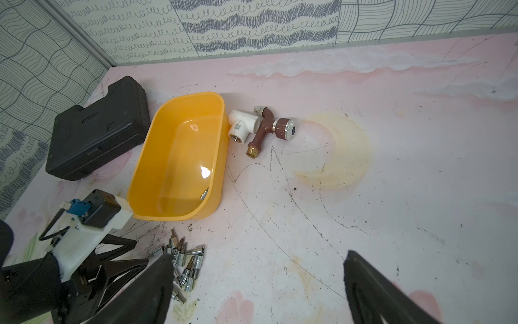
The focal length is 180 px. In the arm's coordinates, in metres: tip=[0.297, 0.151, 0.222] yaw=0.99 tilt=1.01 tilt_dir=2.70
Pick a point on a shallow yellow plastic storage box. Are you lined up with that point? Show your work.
Shallow yellow plastic storage box: pixel (180, 164)
Spot straight below the gripper: (288, 268)
Error right in the image ≈ -0.217 m
Error up in the image ≈ 0.183 m
Image right, in the arm's axes = (cos(yaw), sin(yaw)) = (cos(0.99), sin(0.99)) = (0.549, 0.836)
Image up, in the arm's axes = (-sin(yaw), cos(yaw)) = (-0.836, 0.549)
Move = error right · image right + error up · image up = -0.217 · (0.549, 0.836) + 0.183 · (-0.836, 0.549) = (-0.272, -0.081) m
Goal = tip + move = (0.297, 0.151) + (-0.272, -0.081) = (0.025, 0.070) m
Length of the move = √((-0.272)² + (-0.081)²) = 0.284 m
Lined up (within 0.02 m)? 0.284 ≥ 0.02, so no
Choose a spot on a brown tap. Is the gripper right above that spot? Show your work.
Brown tap: pixel (281, 126)
Spot straight below the gripper: (288, 268)
Error right in the image ≈ 0.008 m (measured parallel to the ground, though from here the point appears left of the landing spot)
Error up in the image ≈ 0.214 m
Image right, in the arm's axes = (cos(yaw), sin(yaw)) = (cos(0.99), sin(0.99)) = (0.549, 0.836)
Image up, in the arm's axes = (-sin(yaw), cos(yaw)) = (-0.836, 0.549)
Move = error right · image right + error up · image up = 0.008 · (0.549, 0.836) + 0.214 · (-0.836, 0.549) = (-0.175, 0.124) m
Goal = tip + move = (0.297, 0.151) + (-0.175, 0.124) = (0.122, 0.275) m
Length of the move = √((-0.175)² + 0.124²) = 0.214 m
Lined up (within 0.02 m)? 0.214 ≥ 0.02, so no
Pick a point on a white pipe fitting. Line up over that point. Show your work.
White pipe fitting: pixel (243, 122)
Spot straight below the gripper: (288, 268)
Error right in the image ≈ -0.066 m
Error up in the image ≈ 0.238 m
Image right, in the arm's axes = (cos(yaw), sin(yaw)) = (cos(0.99), sin(0.99)) = (0.549, 0.836)
Image up, in the arm's axes = (-sin(yaw), cos(yaw)) = (-0.836, 0.549)
Move = error right · image right + error up · image up = -0.066 · (0.549, 0.836) + 0.238 · (-0.836, 0.549) = (-0.235, 0.075) m
Goal = tip + move = (0.297, 0.151) + (-0.235, 0.075) = (0.062, 0.226) m
Length of the move = √((-0.235)² + 0.075²) = 0.247 m
Lined up already (within 0.02 m)? 0.247 ≥ 0.02, so no
